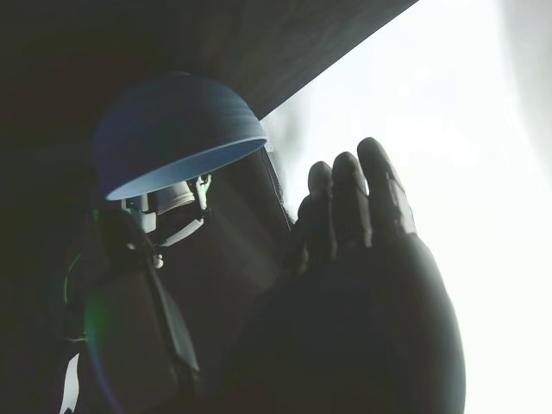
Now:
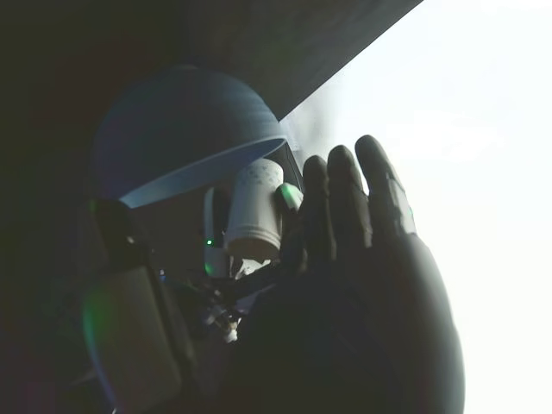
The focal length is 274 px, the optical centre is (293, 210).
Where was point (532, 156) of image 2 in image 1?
[477, 160]
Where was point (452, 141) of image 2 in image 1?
[411, 145]
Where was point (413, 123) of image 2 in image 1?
[378, 129]
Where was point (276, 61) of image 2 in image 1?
[257, 70]
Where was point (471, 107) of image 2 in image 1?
[426, 116]
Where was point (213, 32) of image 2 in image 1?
[205, 44]
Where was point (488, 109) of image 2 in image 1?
[441, 119]
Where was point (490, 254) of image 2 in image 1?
[445, 246]
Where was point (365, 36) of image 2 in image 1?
[335, 51]
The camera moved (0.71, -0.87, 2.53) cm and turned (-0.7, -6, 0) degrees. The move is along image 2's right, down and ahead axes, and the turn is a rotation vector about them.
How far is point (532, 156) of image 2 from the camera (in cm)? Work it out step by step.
Match in image 1: (477, 160)
Lens distortion: too large to triangulate
Depth ≈ 28.0 cm
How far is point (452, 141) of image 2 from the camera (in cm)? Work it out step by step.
Match in image 1: (411, 145)
Lens distortion: small
Corrected for the turn = (411, 145) rotated by (0.7, 6, 0) degrees = (447, 138)
Disparity in x = 447 − 452 = -5 px, too small to triangulate
Depth ≈ 32.3 cm
